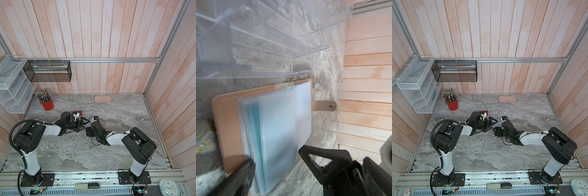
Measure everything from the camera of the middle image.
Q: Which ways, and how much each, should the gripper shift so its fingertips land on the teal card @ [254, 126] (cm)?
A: Left by 4.6 centimeters / up by 2.7 centimeters / forward by 1.2 centimeters
